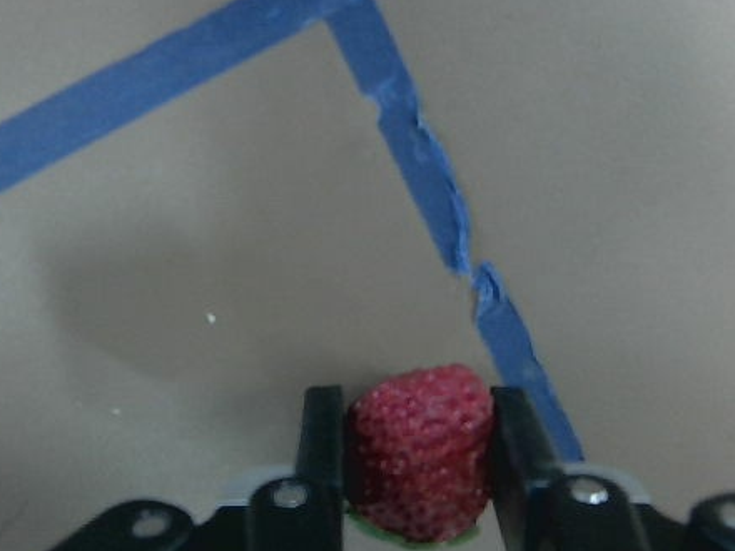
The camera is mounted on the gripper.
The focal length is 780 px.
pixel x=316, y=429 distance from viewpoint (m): 0.138
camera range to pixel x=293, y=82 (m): 0.140
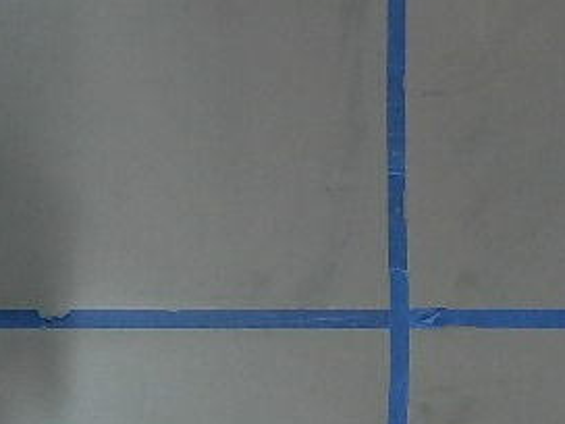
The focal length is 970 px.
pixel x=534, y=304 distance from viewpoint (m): 0.496
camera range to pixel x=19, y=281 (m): 0.509
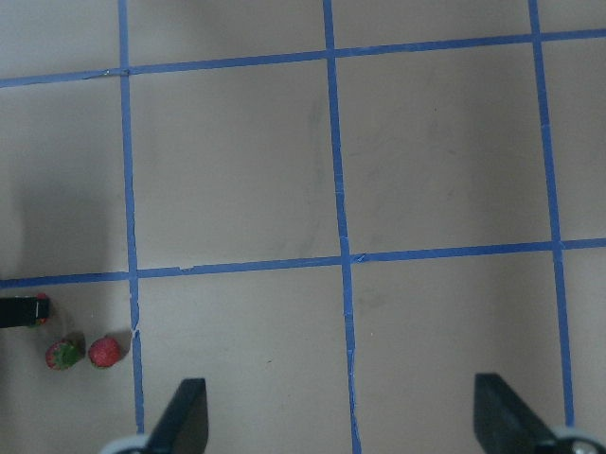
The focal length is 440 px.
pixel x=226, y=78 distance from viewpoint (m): 0.507
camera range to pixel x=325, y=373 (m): 0.491
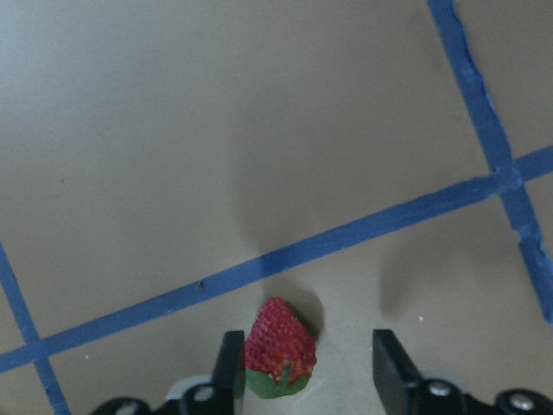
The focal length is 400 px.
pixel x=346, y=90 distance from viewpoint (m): 0.167
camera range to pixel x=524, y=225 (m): 0.159
